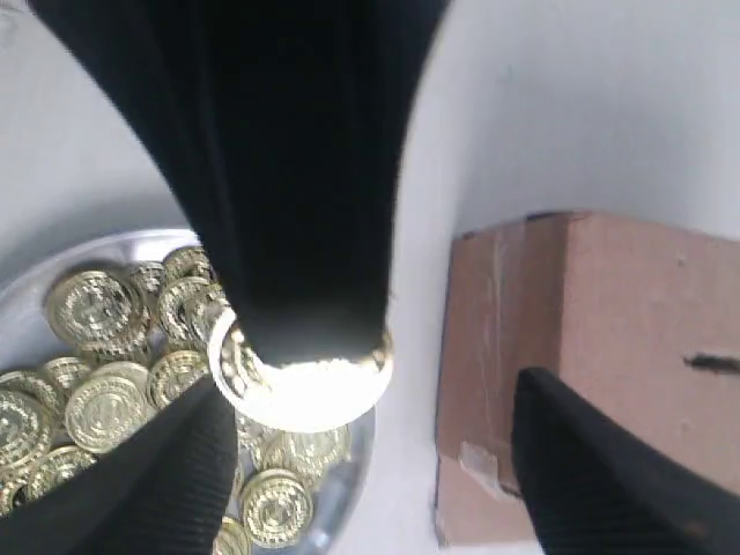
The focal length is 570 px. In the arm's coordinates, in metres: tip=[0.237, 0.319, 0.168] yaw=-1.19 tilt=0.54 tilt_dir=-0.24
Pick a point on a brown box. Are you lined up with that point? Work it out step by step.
Brown box: at (577, 348)
Where the gripper would land: (247, 340)
Offset right in the image ≈ 0.120 m
Offset up in the image ≈ 0.004 m
Image right, in the arm's axes = (cos(yaw), sin(yaw)) = (cos(-1.19), sin(-1.19)) = (0.372, -0.928)
Image up, in the arm's axes = (-sin(yaw), cos(yaw)) = (0.928, 0.372)
Move = offset right × image right + offset up × image up = 0.120 × (0.372, -0.928) + 0.004 × (0.928, 0.372) = (0.048, -0.110) m
Target = tip + move = (0.237, 0.319) + (0.048, -0.110) = (0.285, 0.209) m
Distance to move = √(0.048² + (-0.110)²) = 0.120 m
Lined up (within 0.02 m)? 0.120 ≥ 0.02, so no
